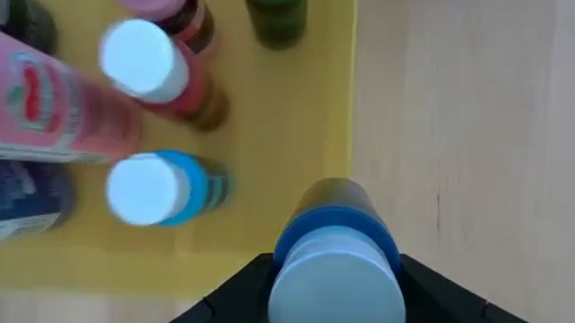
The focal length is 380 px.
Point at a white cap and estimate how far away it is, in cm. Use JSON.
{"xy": [142, 59], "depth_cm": 13.9}
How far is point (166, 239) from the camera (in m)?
0.242
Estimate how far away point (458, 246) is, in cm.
24.4
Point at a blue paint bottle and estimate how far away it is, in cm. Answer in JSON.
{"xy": [167, 184], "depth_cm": 13.9}
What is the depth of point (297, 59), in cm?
23.6
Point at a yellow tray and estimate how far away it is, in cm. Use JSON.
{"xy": [281, 144], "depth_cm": 23.9}
